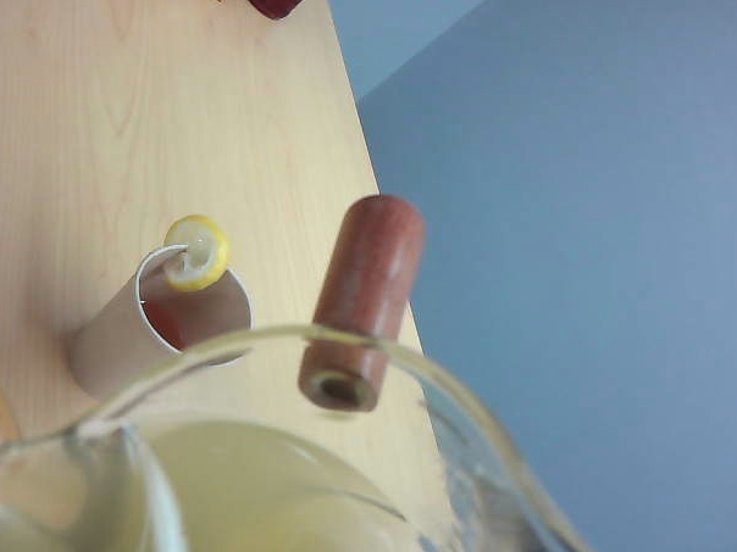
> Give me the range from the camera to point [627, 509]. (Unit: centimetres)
Depth: 140.1 centimetres.
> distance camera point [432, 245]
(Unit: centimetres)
It's about 202.9 centimetres away.
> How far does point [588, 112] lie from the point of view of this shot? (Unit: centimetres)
About 174.1 centimetres.
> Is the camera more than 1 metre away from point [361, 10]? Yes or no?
Yes.
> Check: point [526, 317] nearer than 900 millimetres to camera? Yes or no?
No.
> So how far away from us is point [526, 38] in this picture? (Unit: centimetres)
Maybe 198.3 centimetres.
